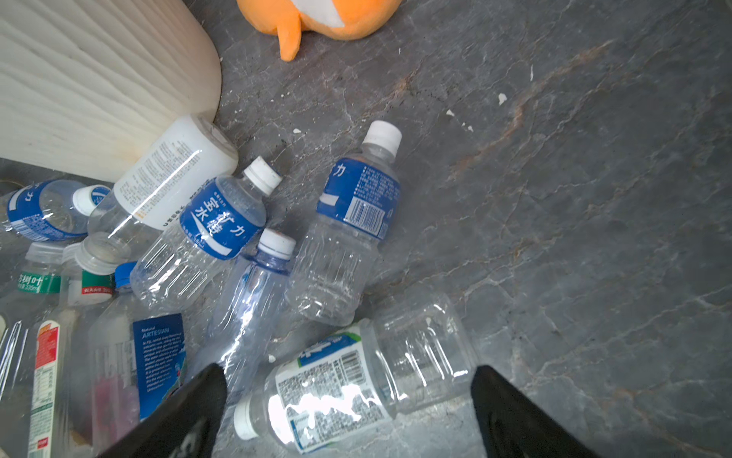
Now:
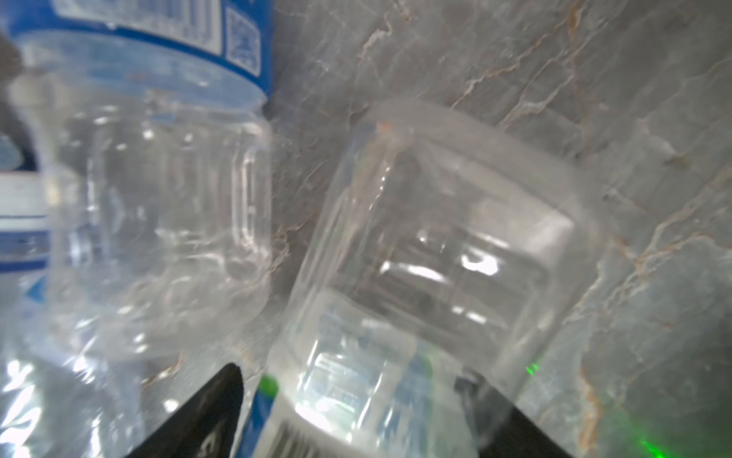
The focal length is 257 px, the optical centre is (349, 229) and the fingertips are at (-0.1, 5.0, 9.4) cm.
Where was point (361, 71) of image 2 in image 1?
[419, 238]
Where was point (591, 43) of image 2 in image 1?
[523, 265]
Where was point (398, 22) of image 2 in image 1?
[441, 225]
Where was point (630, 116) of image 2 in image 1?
[537, 303]
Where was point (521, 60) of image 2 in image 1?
[490, 260]
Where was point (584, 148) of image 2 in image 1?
[513, 309]
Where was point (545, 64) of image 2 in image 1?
[501, 266]
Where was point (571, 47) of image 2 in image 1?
[514, 263]
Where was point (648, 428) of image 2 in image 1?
out of view
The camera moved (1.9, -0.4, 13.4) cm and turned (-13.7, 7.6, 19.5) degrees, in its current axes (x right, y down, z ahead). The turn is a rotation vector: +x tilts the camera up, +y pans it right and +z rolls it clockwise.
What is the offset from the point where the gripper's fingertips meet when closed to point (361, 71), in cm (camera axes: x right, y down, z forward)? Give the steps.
In image 1: (419, 238)
Lens distortion: small, but non-square pixels can throw off triangulation
Depth ≈ 10.7 cm
Right of the camera ≈ 0.5 cm
Down from the camera ≈ -6.2 cm
From the fingertips = (right, down, depth) − fingertips = (0.5, -6.2, 10.7) − (-0.1, 5.0, 9.4) = (0.6, -11.2, 1.3) cm
Is that point where the fingertips would close? no
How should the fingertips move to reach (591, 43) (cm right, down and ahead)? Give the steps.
In image 1: (523, 265)
Lens distortion: small
Corrected for the turn = (523, 265) rotated by (13.7, -7.6, -19.5) degrees = (472, 153)
Disparity in x = 472 − 591 = -119 px
Pixels from centre = 472 − 349 = 123 px
Depth = (focal length × move right − pixels from centre × move ahead) ÷ disparity = (257 × 1.9 − 123 × 13.4) ÷ (-119) = (488.3 − 1648.2) ÷ (-119) = -1159.9 ÷ (-119) = 9.7 cm
Right of the camera ≈ 9.2 cm
Down from the camera ≈ -6.6 cm
From the fingertips = (right, down, depth) − fingertips = (9.2, -6.6, 9.7) − (-0.1, 5.0, 9.4) = (9.3, -11.6, 0.3) cm
Is that point where the fingertips would close? no
